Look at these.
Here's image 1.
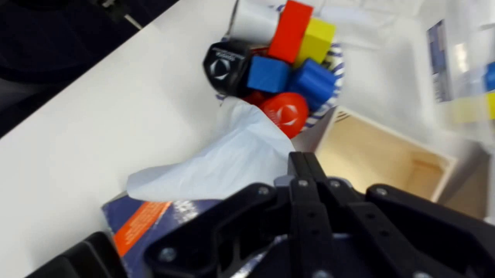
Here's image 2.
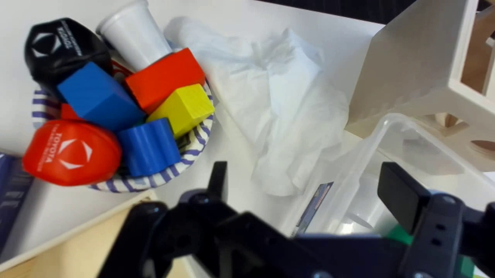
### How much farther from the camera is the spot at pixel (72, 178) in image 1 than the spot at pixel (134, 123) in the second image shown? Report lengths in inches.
5.3

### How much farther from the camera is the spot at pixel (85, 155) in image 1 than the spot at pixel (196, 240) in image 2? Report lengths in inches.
10.3

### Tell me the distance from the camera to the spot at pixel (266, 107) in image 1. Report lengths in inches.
11.0

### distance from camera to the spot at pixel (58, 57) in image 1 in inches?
47.0

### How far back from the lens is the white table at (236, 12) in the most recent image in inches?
13.1

